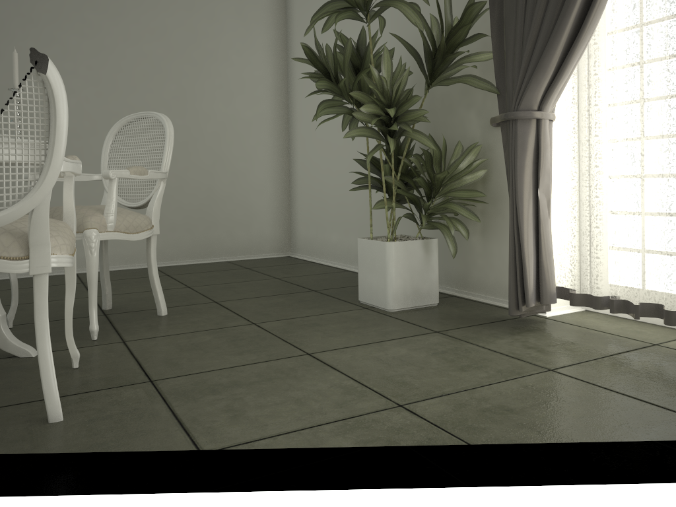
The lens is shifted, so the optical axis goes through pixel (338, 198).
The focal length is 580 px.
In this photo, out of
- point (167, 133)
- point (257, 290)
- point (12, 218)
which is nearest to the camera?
point (12, 218)

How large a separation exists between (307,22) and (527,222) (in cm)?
317

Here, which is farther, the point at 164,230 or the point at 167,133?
the point at 164,230

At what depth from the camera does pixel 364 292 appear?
3.14 meters

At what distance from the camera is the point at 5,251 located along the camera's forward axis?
1.58m

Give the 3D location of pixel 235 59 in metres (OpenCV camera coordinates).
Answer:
(-0.91, -1.23, 5.16)

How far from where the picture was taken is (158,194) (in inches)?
116

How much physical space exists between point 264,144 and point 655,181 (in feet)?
11.8

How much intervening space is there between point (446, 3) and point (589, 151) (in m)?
0.98

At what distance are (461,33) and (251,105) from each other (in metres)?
2.87

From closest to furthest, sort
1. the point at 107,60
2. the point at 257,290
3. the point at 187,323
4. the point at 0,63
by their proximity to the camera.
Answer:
the point at 187,323 < the point at 257,290 < the point at 0,63 < the point at 107,60

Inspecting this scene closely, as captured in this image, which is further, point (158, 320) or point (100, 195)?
point (100, 195)

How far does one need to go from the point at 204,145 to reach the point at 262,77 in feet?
2.72

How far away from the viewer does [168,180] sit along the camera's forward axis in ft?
16.0

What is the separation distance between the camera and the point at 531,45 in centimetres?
243

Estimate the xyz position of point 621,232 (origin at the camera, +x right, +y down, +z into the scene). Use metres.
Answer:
(1.15, 0.14, 2.37)

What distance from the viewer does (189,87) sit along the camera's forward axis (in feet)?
16.3

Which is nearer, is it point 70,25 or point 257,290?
point 257,290

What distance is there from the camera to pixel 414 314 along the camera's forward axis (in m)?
2.87

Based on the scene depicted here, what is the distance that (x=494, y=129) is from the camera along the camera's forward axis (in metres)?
3.07

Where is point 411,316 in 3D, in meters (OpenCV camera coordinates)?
(0.36, 0.57, 2.83)

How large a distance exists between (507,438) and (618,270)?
1.20 metres

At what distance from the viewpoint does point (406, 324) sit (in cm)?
267
